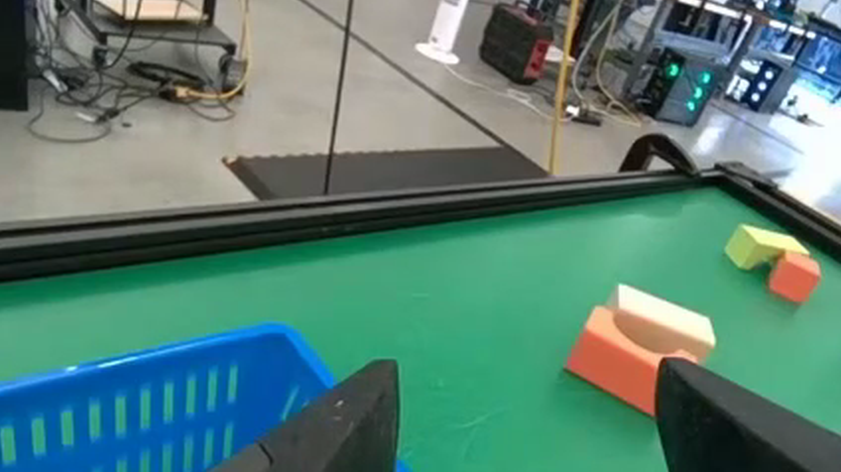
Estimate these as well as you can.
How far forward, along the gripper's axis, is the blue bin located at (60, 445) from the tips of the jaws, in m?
0.061 metres.
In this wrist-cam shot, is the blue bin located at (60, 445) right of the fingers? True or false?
False.
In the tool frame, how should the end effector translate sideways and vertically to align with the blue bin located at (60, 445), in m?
0.128 metres to the left; 0.052 metres down.
